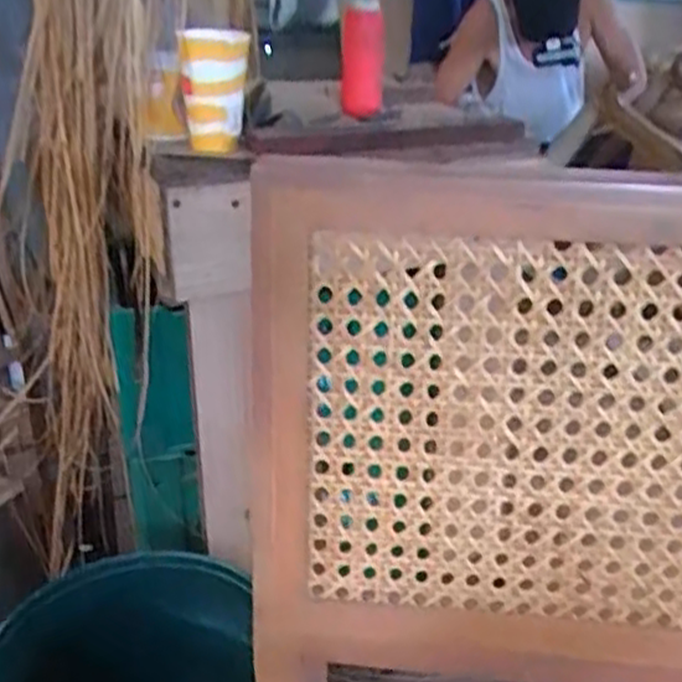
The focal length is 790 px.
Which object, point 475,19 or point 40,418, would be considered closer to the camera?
point 40,418

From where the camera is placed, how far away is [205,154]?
0.870 m

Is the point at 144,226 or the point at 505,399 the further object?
the point at 144,226

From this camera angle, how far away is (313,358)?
463mm

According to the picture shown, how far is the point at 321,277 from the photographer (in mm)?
446

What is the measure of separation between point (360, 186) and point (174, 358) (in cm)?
58.1

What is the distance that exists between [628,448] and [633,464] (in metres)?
0.011

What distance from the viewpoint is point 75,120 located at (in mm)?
889

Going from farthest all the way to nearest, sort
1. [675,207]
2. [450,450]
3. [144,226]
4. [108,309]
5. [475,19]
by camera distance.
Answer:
[475,19] > [108,309] > [144,226] > [450,450] > [675,207]

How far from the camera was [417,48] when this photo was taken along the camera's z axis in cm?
279.4

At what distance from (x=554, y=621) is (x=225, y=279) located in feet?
1.632

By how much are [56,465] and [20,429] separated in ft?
2.474

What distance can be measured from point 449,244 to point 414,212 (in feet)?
0.086

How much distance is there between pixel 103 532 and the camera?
3.845 ft

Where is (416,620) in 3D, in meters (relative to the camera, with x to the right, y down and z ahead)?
(0.048, 0.178, 0.500)

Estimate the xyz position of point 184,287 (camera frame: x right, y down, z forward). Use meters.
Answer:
(-0.165, -0.057, 0.840)

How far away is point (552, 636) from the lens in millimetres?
488

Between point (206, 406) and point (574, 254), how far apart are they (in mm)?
626

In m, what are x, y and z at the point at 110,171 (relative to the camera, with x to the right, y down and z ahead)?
(-0.260, -0.192, 0.906)

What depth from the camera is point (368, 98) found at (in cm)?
110.4

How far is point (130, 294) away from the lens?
0.959 m

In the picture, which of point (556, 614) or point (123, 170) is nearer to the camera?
point (556, 614)

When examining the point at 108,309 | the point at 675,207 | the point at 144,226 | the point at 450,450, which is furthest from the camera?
the point at 108,309
